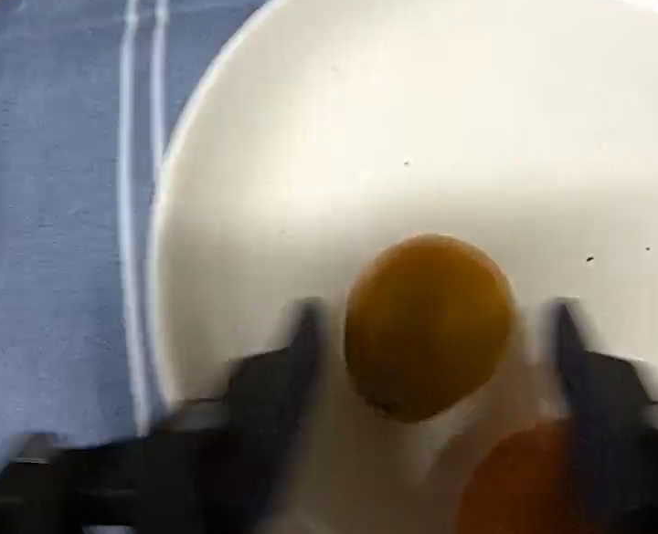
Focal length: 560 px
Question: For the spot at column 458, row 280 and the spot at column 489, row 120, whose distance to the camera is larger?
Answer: The spot at column 489, row 120.

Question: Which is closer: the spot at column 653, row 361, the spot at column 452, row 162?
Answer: The spot at column 653, row 361.

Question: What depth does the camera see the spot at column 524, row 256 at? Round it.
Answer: 15 centimetres.

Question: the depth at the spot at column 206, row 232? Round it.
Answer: 13 centimetres.

